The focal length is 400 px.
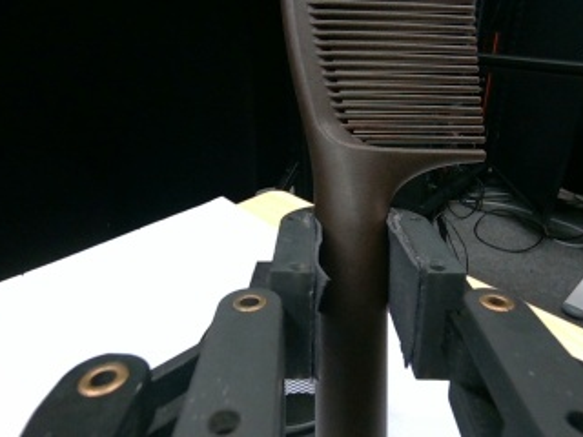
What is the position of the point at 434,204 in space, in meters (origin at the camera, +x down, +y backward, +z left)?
(-0.058, -1.648, -0.610)

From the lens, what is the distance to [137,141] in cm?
108.1

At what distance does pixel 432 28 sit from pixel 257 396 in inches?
3.46

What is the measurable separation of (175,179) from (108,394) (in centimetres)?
120.2

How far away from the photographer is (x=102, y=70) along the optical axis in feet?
3.204

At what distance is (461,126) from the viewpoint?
9.3 cm

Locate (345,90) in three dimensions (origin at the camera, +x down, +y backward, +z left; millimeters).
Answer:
(-31, -93, -13)

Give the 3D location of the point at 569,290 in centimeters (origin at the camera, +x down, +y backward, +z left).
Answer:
(23.7, -123.7, -91.5)

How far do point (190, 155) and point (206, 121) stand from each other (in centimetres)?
11.8

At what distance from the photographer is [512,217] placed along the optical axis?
1642mm

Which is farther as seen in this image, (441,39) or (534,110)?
(534,110)

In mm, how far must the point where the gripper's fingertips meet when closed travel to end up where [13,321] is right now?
388

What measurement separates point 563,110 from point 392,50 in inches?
60.23

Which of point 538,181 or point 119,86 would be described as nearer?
point 119,86

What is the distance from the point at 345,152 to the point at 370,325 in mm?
42

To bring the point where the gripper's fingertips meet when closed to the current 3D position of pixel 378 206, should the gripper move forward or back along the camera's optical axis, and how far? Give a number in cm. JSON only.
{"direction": "back", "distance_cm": 2.0}

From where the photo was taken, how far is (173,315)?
0.366 meters

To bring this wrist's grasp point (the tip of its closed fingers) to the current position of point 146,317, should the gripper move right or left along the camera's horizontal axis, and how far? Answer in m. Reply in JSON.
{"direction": "left", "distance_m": 0.147}

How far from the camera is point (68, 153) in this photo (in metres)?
0.964

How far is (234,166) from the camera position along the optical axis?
1359 millimetres

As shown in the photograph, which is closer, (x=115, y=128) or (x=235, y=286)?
(x=235, y=286)

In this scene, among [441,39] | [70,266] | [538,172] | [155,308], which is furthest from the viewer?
[538,172]

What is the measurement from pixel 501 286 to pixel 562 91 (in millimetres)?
700

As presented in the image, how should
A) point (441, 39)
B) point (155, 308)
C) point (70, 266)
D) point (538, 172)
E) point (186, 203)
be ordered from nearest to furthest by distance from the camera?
point (441, 39) → point (155, 308) → point (70, 266) → point (186, 203) → point (538, 172)

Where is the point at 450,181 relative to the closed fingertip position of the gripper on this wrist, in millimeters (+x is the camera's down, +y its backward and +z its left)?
(-173, -1609, -695)

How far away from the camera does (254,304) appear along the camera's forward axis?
70mm

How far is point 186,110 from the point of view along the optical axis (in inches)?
45.93
